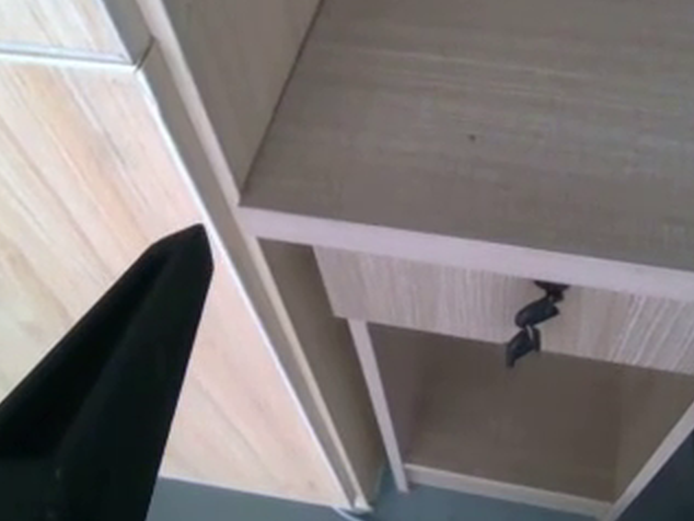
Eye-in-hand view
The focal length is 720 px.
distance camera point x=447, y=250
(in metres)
about 0.381 metres

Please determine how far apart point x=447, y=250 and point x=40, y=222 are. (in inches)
about 9.5 inches

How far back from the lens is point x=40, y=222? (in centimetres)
about 43.7 centimetres

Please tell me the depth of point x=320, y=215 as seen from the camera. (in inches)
about 15.3 inches

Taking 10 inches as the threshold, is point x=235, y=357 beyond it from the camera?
yes

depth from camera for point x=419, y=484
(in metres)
about 0.980 metres

